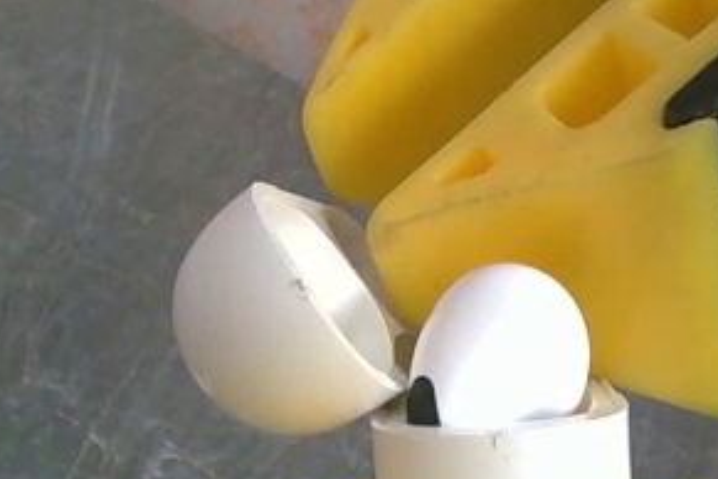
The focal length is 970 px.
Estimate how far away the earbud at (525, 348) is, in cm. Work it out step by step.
Real size ≈ 1.4 cm
Endpoints: (415, 348), (588, 348)
Size in pixels = 588 - 415 = 173 px
Distance from the camera = focal length × real size / size in pixels = 970 × 1.4 / 173 = 7.8 cm
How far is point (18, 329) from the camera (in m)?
0.464
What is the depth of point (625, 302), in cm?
9.3
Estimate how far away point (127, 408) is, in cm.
44.7
